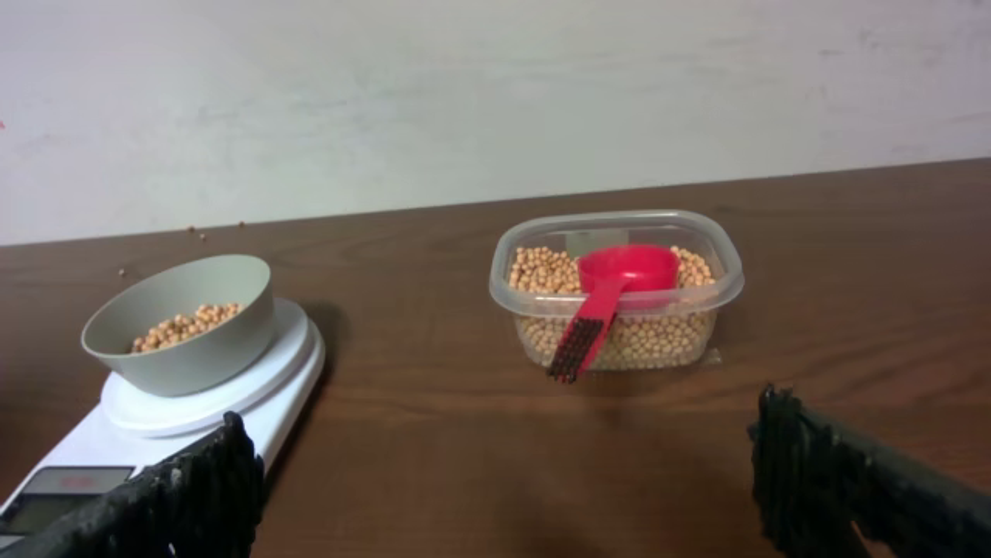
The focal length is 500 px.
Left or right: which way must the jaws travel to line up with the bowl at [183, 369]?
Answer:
left
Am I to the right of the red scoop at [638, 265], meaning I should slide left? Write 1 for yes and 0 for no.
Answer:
0
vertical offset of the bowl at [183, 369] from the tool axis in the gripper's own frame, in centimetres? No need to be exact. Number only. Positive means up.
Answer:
-11
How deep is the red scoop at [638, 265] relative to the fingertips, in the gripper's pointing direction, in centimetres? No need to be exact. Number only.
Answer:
24
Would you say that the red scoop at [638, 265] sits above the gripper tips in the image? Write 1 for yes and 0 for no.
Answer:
1
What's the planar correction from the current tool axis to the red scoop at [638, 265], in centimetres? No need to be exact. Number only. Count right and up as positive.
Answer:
(10, -6)
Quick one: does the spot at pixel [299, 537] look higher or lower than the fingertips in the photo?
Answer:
lower
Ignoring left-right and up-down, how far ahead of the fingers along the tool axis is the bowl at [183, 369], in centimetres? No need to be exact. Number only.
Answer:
18
